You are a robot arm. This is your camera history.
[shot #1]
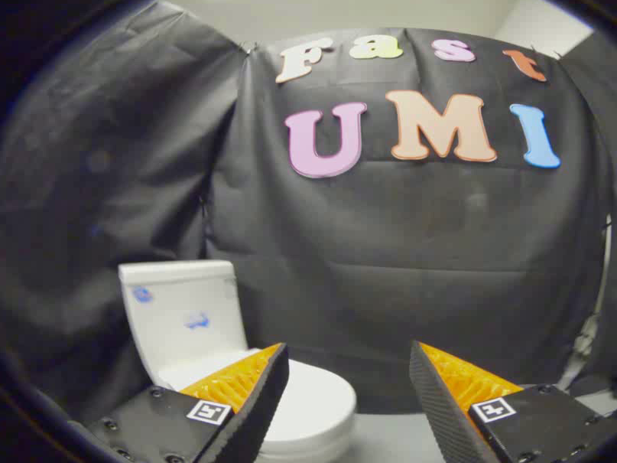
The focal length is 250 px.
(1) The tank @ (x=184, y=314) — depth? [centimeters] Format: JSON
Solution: {"value_cm": 54.4}
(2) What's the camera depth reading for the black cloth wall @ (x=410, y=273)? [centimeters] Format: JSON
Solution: {"value_cm": 67.1}
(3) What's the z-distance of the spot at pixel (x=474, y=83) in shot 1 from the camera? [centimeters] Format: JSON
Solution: {"value_cm": 61.0}
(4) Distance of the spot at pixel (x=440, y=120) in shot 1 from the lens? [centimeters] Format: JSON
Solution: {"value_cm": 65.2}
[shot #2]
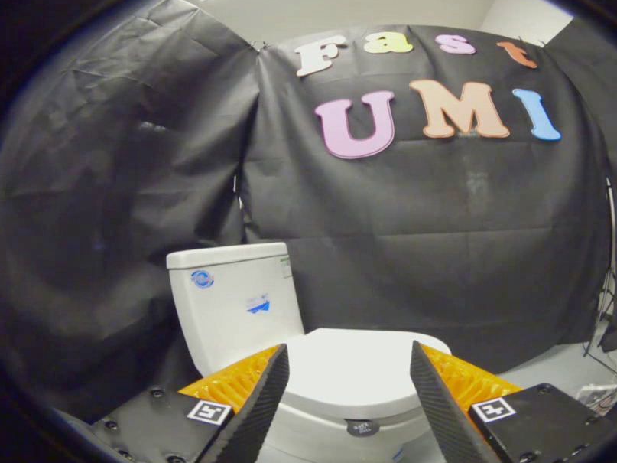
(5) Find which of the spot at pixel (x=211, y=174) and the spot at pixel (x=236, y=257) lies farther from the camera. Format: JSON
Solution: {"value": "spot at pixel (x=211, y=174)"}
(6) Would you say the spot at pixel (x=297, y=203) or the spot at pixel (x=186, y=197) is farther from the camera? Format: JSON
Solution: {"value": "spot at pixel (x=297, y=203)"}
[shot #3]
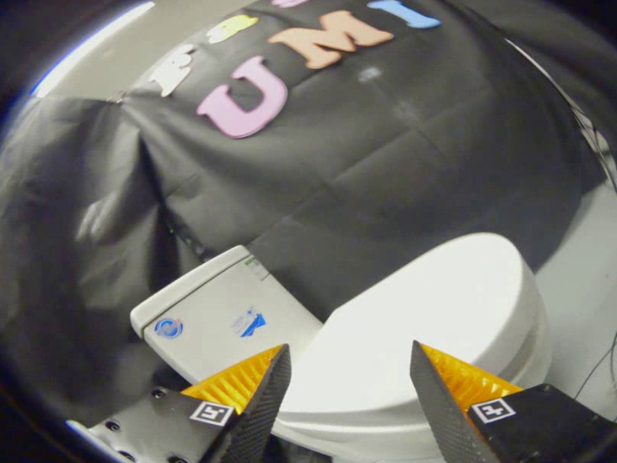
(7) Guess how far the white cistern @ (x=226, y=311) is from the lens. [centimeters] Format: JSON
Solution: {"value_cm": 43.3}
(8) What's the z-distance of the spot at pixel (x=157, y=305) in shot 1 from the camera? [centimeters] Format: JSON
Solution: {"value_cm": 49.8}
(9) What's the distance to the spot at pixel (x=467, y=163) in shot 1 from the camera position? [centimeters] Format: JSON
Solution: {"value_cm": 62.2}
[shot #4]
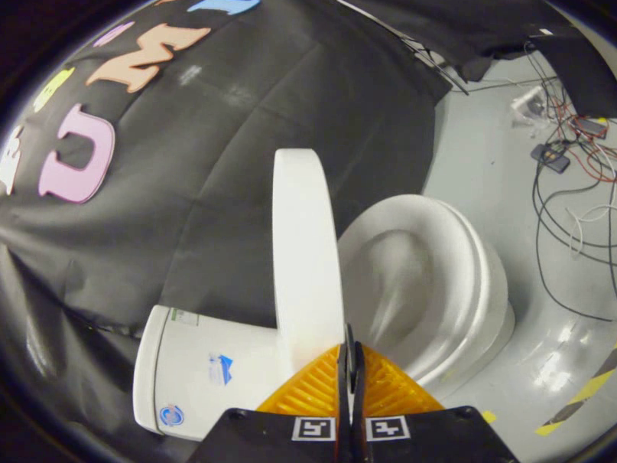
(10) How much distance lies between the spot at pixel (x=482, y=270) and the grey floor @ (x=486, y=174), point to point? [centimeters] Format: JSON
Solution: {"value_cm": 64.1}
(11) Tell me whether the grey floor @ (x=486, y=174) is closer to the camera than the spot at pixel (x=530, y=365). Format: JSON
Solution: {"value": false}
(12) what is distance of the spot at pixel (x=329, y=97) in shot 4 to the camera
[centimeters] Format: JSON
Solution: {"value_cm": 65.7}
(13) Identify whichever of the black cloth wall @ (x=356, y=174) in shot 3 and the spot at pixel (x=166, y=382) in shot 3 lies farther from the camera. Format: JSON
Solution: {"value": "black cloth wall @ (x=356, y=174) in shot 3"}
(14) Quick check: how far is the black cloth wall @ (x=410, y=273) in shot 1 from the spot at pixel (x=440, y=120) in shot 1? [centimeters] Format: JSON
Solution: {"value_cm": 57.3}
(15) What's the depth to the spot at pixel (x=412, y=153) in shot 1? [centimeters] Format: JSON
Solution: {"value_cm": 68.5}
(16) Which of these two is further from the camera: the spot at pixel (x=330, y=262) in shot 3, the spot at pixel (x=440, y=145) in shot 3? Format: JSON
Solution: {"value": "spot at pixel (x=330, y=262) in shot 3"}
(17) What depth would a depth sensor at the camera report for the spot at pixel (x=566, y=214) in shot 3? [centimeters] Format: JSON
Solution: {"value_cm": 50.1}
